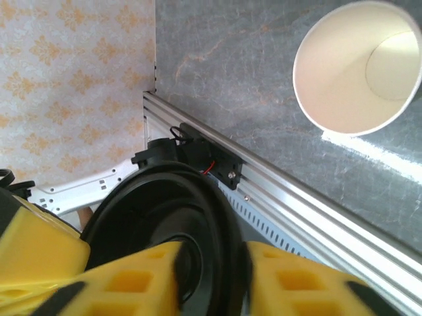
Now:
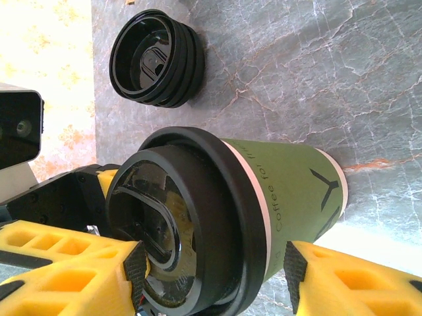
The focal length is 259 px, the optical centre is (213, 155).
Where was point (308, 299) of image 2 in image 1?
on the gripper
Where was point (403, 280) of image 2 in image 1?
on the gripper
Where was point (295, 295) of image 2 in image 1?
on the gripper
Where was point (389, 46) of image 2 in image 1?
out of view
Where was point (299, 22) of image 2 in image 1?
out of view
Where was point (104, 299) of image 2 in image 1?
on the gripper
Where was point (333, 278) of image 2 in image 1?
on the gripper
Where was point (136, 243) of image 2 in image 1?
on the gripper
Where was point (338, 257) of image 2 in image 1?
on the gripper
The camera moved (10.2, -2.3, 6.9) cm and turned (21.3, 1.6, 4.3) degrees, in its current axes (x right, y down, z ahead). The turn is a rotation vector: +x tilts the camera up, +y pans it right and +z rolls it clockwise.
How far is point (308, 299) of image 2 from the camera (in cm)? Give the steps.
Same point in image 1: it moves with the camera, so can't triangulate
Estimated depth ≈ 7.2 cm
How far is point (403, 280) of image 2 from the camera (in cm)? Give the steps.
Same point in image 1: it moves with the camera, so can't triangulate
Estimated depth ≈ 6.3 cm
